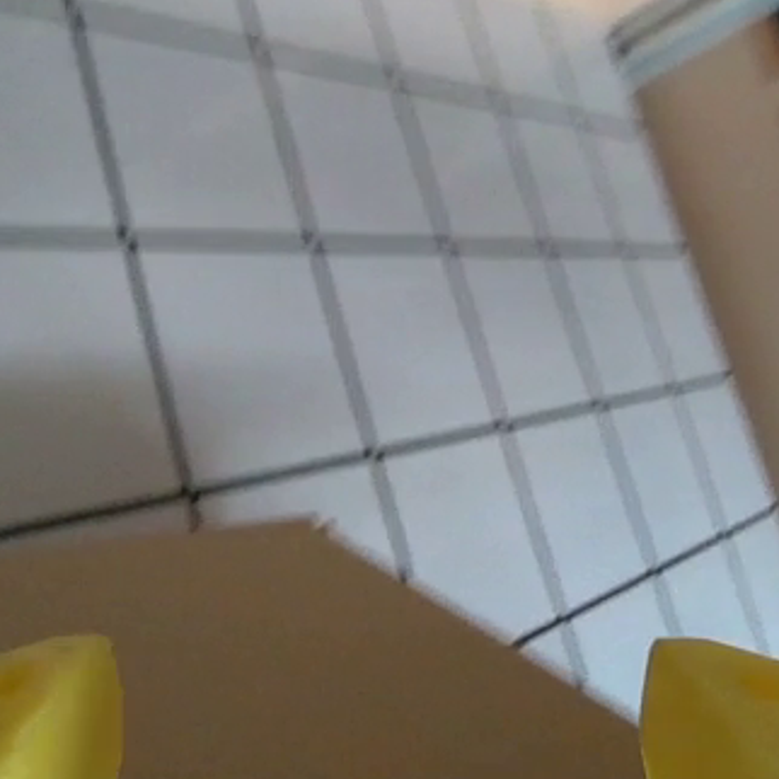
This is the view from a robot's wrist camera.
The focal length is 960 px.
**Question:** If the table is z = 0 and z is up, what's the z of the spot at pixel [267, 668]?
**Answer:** approximately 0.097 m

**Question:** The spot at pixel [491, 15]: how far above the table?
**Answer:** approximately 0.000 m

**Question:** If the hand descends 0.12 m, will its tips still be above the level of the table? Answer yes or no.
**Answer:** yes

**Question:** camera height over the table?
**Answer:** approximately 0.292 m

